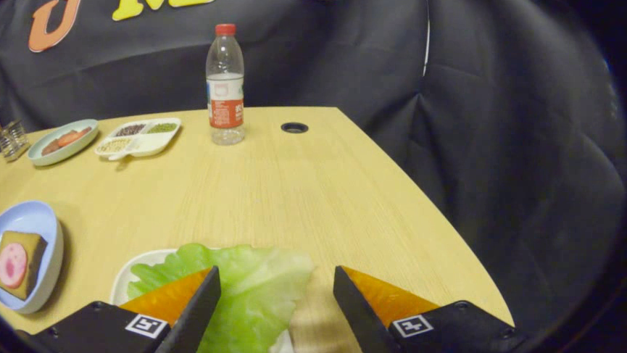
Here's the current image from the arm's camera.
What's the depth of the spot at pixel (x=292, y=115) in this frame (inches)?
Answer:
21.8
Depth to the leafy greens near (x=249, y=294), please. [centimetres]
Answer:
14.5
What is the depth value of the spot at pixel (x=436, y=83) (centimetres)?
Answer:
64.4
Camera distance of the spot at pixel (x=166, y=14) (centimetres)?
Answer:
41.4
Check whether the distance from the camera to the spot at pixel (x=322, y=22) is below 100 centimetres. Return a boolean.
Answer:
true
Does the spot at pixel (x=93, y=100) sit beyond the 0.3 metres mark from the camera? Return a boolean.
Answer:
true
